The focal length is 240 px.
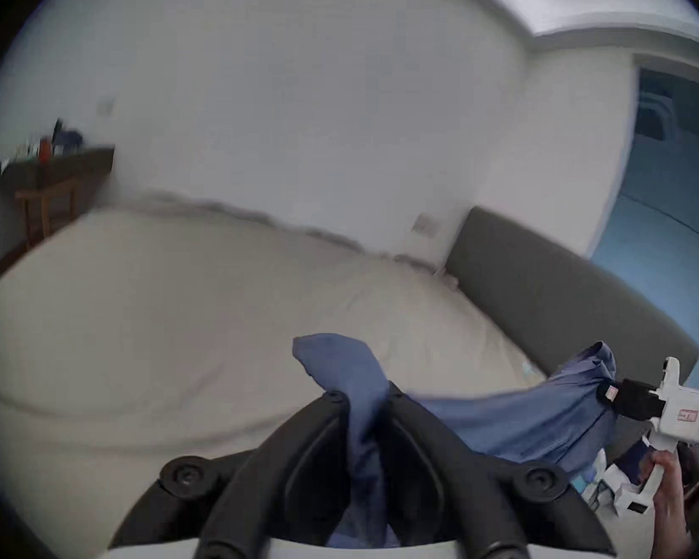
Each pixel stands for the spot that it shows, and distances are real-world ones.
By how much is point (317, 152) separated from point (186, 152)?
713 millimetres

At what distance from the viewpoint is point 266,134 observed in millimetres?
1024

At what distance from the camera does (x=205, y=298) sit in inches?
21.89

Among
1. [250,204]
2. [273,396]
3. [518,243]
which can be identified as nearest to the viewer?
[273,396]

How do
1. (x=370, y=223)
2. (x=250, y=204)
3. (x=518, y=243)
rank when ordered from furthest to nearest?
(x=370, y=223)
(x=250, y=204)
(x=518, y=243)

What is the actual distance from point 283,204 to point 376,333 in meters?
0.885

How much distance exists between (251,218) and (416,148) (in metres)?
0.990

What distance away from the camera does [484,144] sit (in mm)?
1201

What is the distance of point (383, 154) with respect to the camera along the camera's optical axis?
117.9cm

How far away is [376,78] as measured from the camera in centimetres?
95.7

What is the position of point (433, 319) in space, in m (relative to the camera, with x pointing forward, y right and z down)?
(0.900, 0.332, 0.158)

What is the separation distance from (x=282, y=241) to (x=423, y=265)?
0.938 m

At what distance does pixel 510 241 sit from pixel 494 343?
542 millimetres

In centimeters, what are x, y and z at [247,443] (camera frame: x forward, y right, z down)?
(29.6, -16.3, 25.3)

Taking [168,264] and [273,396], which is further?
[168,264]

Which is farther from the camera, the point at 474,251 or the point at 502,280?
the point at 474,251

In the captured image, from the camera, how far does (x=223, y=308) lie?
1.815 ft

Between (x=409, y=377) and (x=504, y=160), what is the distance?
1454mm

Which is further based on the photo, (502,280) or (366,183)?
(366,183)

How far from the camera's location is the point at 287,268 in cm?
86.5

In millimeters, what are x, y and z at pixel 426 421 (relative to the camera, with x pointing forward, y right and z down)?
(73, 27, 51)

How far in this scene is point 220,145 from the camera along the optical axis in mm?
997

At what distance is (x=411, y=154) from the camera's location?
47.14 inches
